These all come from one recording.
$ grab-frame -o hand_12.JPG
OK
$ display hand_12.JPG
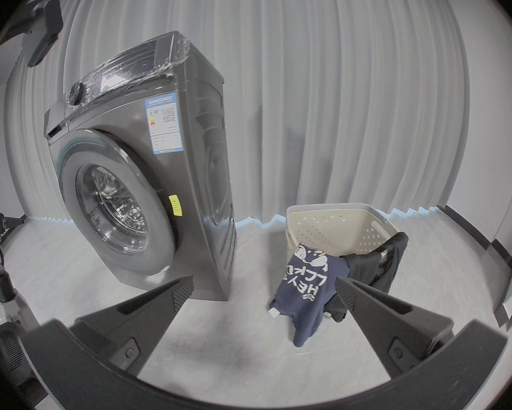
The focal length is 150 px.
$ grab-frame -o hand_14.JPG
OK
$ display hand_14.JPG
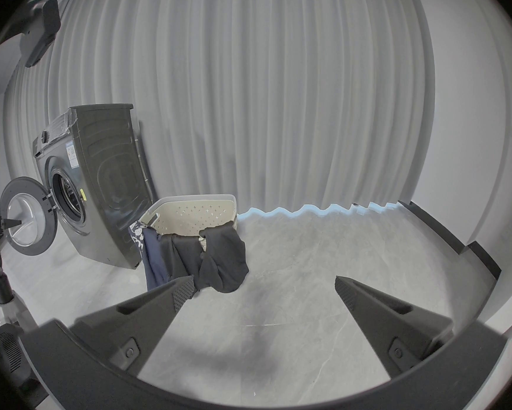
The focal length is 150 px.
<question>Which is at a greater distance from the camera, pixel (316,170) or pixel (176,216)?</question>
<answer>pixel (316,170)</answer>
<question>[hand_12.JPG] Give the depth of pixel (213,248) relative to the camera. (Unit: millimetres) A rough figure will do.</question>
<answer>432</answer>
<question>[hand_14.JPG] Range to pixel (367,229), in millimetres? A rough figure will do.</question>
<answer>961</answer>
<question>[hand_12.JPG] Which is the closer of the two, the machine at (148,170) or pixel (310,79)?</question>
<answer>machine at (148,170)</answer>
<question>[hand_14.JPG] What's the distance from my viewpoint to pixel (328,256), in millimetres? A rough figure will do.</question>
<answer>783</answer>
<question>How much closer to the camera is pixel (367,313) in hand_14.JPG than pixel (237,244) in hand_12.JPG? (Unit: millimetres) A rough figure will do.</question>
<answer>825</answer>
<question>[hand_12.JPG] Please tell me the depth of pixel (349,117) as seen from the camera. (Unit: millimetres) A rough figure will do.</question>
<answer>734</answer>
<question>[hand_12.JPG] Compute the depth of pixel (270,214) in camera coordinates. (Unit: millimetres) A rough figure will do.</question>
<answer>1038</answer>
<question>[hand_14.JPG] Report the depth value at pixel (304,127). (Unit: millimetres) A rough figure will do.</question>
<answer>824</answer>
